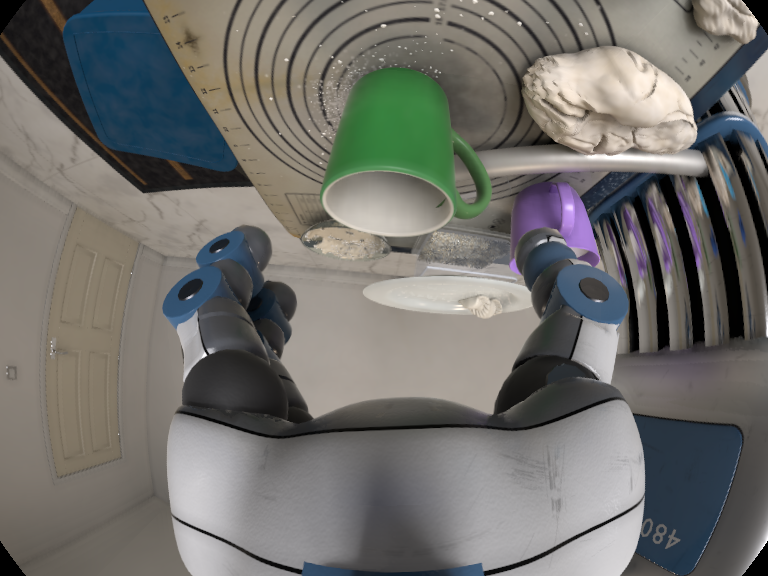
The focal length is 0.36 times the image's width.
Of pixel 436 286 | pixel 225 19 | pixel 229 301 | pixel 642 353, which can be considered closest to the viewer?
pixel 229 301

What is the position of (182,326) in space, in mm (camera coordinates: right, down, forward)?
(-56, 11, 62)

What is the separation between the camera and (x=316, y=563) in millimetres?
19

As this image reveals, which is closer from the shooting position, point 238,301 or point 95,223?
point 238,301

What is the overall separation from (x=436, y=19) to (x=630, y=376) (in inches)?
13.15

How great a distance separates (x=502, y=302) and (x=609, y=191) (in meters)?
0.277

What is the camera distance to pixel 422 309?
0.555 meters

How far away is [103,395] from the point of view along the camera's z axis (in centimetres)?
131.0

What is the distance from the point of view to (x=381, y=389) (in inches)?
79.70

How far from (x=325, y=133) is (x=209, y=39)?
13.1 cm

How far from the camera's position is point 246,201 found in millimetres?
1156

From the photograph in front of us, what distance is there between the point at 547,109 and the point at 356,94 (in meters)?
0.120

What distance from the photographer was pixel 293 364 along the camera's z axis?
203.5 centimetres

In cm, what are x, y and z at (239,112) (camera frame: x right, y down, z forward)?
(-12.3, -15.0, 18.1)

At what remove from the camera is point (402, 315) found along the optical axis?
215.7 centimetres

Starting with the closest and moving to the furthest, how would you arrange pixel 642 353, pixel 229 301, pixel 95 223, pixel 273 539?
pixel 273 539, pixel 229 301, pixel 642 353, pixel 95 223

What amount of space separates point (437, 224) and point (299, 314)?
2090 mm

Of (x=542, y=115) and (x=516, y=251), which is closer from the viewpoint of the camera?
(x=516, y=251)

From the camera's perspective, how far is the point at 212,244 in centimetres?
9.1

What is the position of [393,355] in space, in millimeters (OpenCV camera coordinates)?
(73, 519, 2086)

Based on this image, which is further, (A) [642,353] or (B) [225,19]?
(A) [642,353]

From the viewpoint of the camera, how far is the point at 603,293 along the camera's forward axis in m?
0.065

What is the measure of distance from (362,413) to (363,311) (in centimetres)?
212.4
